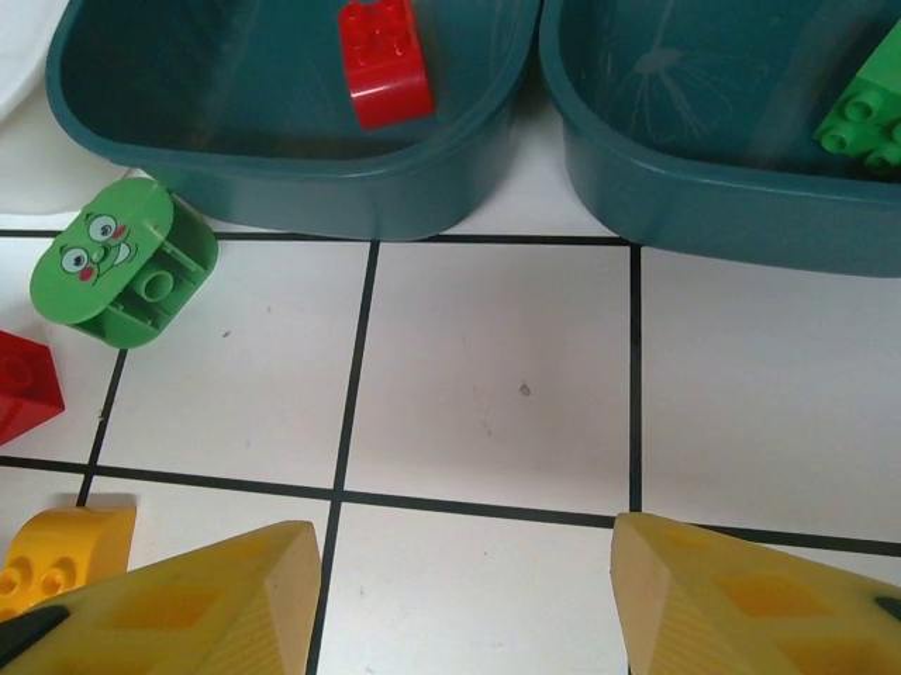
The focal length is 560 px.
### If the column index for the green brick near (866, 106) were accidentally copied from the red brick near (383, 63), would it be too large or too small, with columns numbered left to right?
Too small

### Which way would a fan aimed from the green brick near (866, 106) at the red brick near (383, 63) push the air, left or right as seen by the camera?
Left

